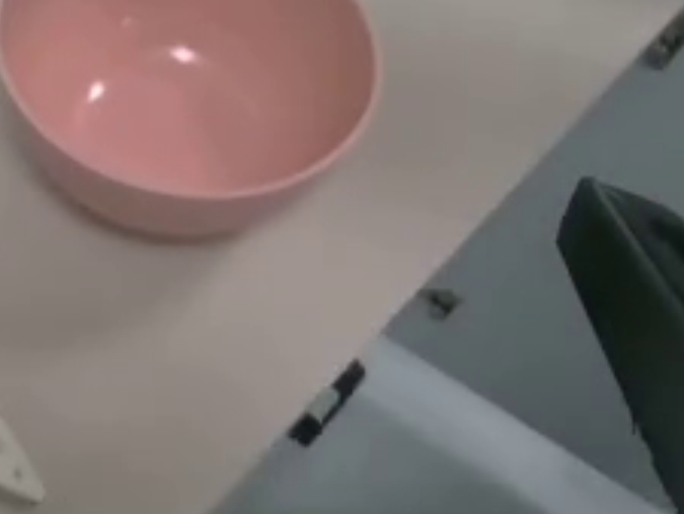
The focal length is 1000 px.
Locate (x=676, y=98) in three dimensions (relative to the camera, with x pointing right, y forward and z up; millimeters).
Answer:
(243, 815, 119)

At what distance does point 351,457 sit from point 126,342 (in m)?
0.891

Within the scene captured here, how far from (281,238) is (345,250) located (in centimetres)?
2.7

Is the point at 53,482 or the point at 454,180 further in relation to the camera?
the point at 454,180

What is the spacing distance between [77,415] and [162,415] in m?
0.031

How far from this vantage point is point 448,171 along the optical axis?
1.534 ft

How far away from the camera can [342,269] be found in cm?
42.0

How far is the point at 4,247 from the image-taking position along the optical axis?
375mm

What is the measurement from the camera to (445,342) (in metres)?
1.168

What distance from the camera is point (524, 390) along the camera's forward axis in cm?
116.3

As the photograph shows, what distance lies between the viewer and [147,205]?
34.0cm

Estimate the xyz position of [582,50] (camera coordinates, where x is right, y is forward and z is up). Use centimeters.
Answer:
(11.7, 54.3, 10.5)

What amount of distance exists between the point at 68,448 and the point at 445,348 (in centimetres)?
86.8

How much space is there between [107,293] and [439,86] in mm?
204

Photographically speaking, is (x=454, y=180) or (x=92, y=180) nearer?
(x=92, y=180)

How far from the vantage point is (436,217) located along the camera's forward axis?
0.451m

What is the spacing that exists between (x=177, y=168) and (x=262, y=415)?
11.1 cm

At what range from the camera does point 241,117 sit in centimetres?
43.1

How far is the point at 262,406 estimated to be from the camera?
0.373 meters

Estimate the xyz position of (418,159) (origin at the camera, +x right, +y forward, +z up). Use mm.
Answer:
(31, 467, 44)
